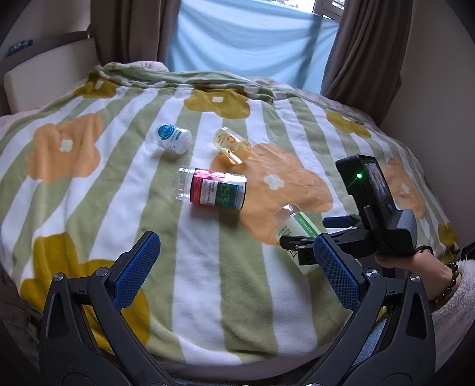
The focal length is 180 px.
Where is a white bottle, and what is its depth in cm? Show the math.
Pixel: (173, 138)
Edge pixels: (169, 151), (177, 126)
Size in the image = sqrt((177 - 169)^2 + (151 - 126)^2) = 26 px
Actual size ≈ 5.9 cm
Distance from the camera = focal length * actual size / size in the image = 180 * 5.9 / 26 = 40.8 cm
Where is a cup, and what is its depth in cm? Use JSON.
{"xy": [292, 227], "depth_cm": 25.9}
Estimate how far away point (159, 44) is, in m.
0.773
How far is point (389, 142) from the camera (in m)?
0.614
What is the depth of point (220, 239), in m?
0.278
